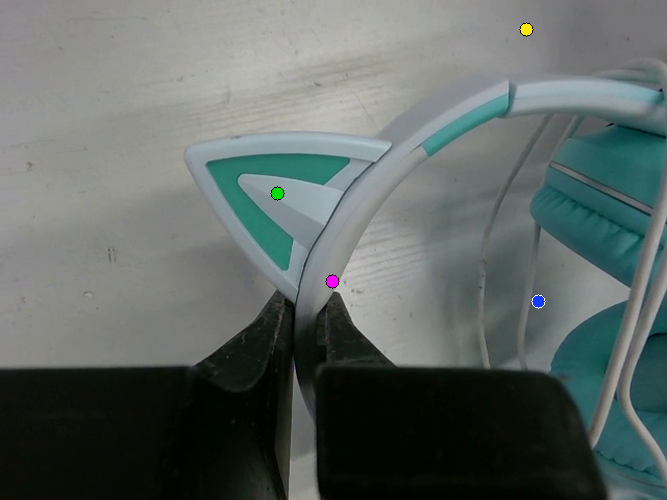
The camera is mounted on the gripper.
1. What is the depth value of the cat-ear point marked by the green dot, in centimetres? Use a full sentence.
The camera is separated from the cat-ear point marked by the green dot by 11 cm.
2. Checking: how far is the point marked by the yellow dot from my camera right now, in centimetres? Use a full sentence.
The camera is separated from the point marked by the yellow dot by 20 cm.
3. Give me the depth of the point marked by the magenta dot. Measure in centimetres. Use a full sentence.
Measured from the camera, the point marked by the magenta dot is 12 cm away.
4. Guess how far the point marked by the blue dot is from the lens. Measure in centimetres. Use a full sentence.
The camera depth at the point marked by the blue dot is 24 cm.
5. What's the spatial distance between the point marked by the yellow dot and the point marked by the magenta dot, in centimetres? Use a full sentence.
The point marked by the magenta dot lies at a distance from the point marked by the yellow dot of about 18 cm.
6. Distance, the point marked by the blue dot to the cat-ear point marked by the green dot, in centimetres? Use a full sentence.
The distance separating the point marked by the blue dot and the cat-ear point marked by the green dot is roughly 19 cm.
